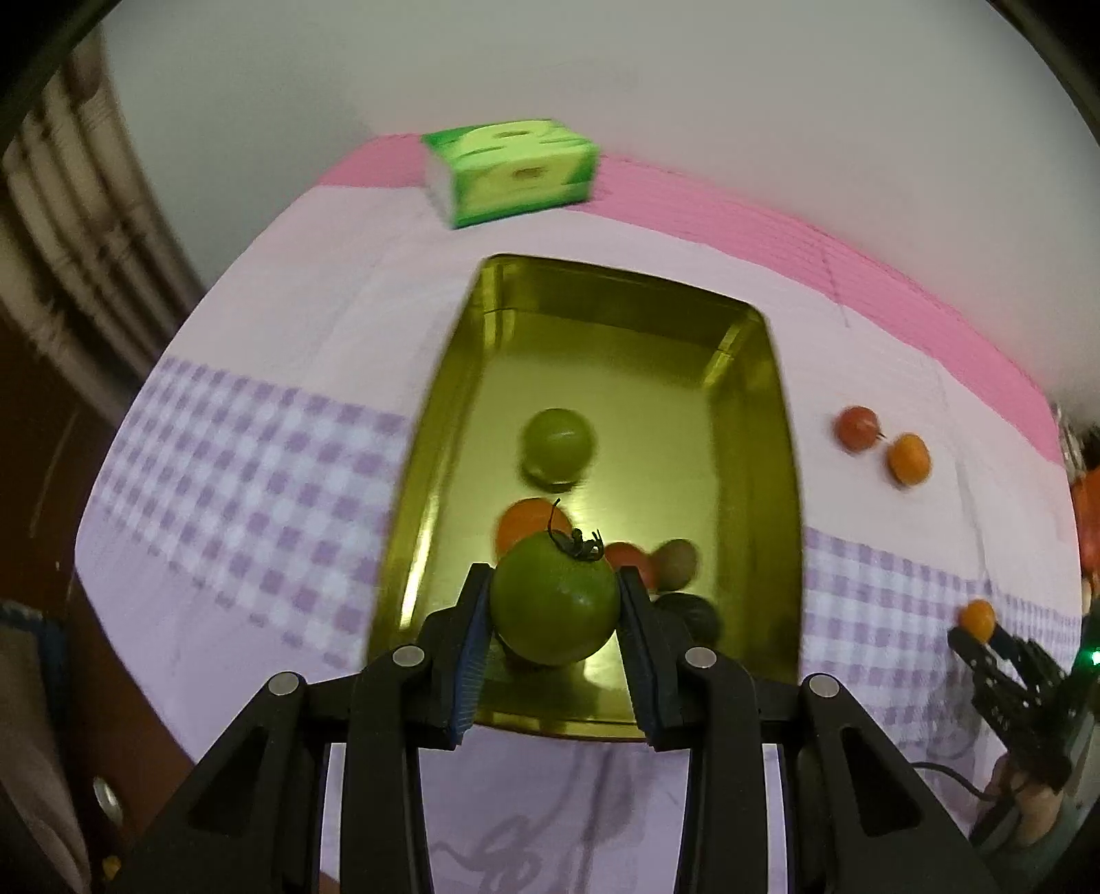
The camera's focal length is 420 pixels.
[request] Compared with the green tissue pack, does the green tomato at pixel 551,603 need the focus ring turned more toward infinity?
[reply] no
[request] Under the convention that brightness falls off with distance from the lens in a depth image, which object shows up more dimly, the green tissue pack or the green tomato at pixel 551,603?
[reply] the green tissue pack
